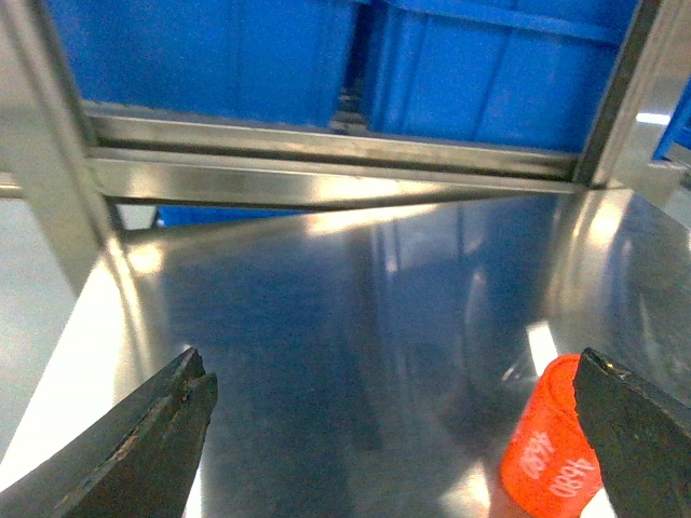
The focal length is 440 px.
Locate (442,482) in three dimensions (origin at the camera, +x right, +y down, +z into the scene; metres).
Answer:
(0.054, 0.129, 0.259)

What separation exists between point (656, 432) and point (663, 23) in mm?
537

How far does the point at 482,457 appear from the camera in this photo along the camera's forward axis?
0.893 ft

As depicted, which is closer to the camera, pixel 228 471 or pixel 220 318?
pixel 228 471

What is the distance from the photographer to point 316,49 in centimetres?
51.7

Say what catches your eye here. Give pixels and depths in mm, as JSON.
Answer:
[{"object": "capacitor", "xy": [551, 459], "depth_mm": 208}]

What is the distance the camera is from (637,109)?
19.59 inches

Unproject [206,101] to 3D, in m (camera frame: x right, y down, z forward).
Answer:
(-0.176, -0.201, 0.522)

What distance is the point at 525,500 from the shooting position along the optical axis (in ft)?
0.778

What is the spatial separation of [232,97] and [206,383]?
0.511 metres

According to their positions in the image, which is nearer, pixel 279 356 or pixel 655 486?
pixel 655 486

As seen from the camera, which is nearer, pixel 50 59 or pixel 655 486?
pixel 655 486

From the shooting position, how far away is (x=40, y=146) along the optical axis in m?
0.391

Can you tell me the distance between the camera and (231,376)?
32.3 centimetres

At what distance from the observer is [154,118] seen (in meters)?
0.468

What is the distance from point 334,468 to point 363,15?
499mm

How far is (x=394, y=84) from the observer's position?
1.695 feet

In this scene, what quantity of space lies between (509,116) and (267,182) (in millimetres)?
322
